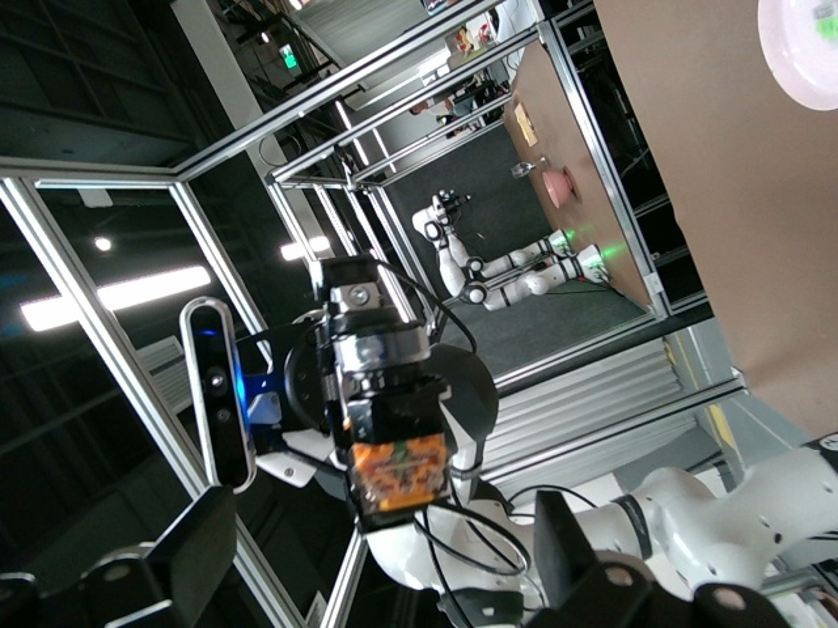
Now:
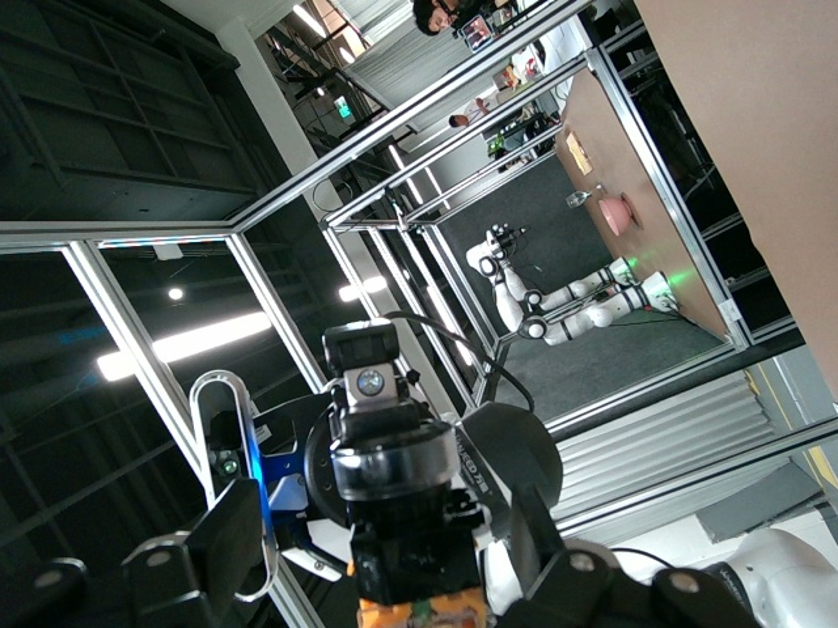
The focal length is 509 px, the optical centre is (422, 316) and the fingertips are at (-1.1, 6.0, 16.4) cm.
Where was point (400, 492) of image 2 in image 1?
[387, 364]
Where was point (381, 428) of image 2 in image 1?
[373, 321]
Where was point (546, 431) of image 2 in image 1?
[486, 370]
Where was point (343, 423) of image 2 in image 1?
[344, 319]
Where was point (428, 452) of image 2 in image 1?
[407, 338]
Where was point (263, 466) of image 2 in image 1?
[244, 382]
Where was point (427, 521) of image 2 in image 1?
[406, 388]
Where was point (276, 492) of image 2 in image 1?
[253, 407]
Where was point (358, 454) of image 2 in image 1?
[356, 337]
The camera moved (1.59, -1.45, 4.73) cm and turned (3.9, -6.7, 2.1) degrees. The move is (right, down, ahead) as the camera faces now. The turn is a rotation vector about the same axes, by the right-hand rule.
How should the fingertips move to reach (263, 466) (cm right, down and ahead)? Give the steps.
Same point in image 1: (244, 382)
Lens distortion: small
Corrected for the turn = (244, 382) rotated by (-3.9, 6.7, -2.1) degrees = (310, 420)
Parallax in x = 310 − 263 = 47 px
Pixels from centre = 310 − 422 = -112 px
Depth = (focal length × move right − pixels from centre × move ahead) ÷ parallax = (509 × 1.59 − (-112) × 4.73) ÷ 47 = (809.31 − (-529.76)) ÷ 47 = 1339.07 ÷ 47 = 28.5 cm
Right of the camera = (x − centre x) × depth ÷ focal length = (263 − 422) × 28.5 ÷ 509 = -8.9 cm
Down from the camera = (y − centre y) × depth ÷ focal length = (466 − 316) × 28.5 ÷ 509 = 8.4 cm
Offset = (right, down, depth) − fingertips = (-8.9, 8.4, 28.5) − (-1.1, 6.0, 16.4) = (-7.8, 2.4, 12.1) cm
Between the fingers? no
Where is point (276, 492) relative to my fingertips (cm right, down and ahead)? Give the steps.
Same point in image 1: (253, 407)
Lens distortion: small
Corrected for the turn = (253, 407) rotated by (-3.9, 6.7, -2.1) degrees = (319, 445)
Parallax in y = 445 − 492 = -47 px
Pixels from centre = 445 − 316 = 129 px
Depth = (focal length × move down − pixels from centre × move ahead) ÷ parallax = (509 × (-1.45) − 129 × 4.73) ÷ (-47) = (-738.05 − 610.17) ÷ (-47) = -1348.22 ÷ (-47) = 28.7 cm
Right of the camera = (x − centre x) × depth ÷ focal length = (276 − 422) × 28.7 ÷ 509 = -8.2 cm
Down from the camera = (y − centre y) × depth ÷ focal length = (492 − 316) × 28.7 ÷ 509 = 9.9 cm
Offset = (right, down, depth) − fingertips = (-8.2, 9.9, 28.7) − (-1.1, 6.0, 16.4) = (-7.1, 3.9, 12.3) cm
Between the fingers? no
